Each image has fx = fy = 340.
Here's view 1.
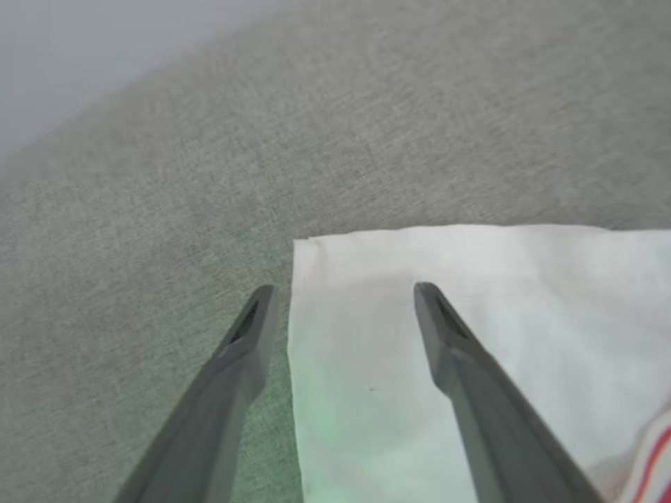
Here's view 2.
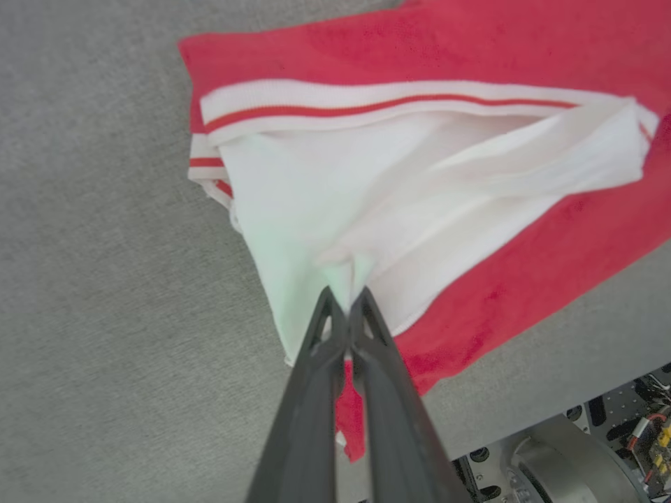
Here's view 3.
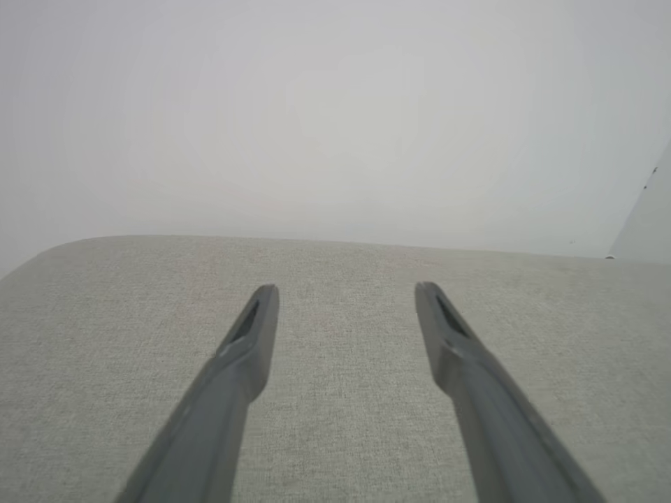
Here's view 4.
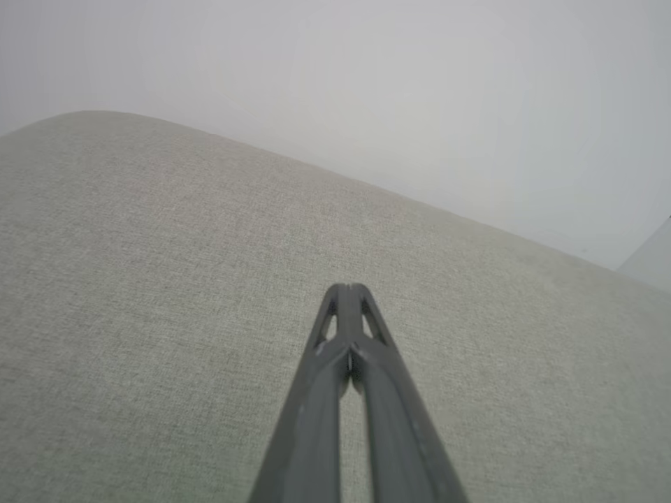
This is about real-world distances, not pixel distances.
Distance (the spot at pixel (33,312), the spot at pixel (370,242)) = 22.4 cm.
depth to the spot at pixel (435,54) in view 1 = 13.8 cm.
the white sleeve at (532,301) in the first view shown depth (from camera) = 11.7 cm.
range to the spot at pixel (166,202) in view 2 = 16.3 cm.
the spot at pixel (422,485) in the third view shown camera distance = 19.3 cm.
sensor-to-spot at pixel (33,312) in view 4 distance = 17.4 cm.
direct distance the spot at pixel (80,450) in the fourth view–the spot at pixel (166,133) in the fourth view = 31.2 cm.
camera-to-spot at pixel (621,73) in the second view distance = 15.4 cm.
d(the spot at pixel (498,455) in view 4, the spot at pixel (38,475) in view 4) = 22.0 cm.
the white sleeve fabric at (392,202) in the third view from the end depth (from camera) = 15.1 cm.
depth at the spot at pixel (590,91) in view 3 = 52.6 cm.
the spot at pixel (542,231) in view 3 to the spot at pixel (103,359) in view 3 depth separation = 42.5 cm.
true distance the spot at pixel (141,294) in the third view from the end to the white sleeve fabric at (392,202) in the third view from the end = 13.2 cm.
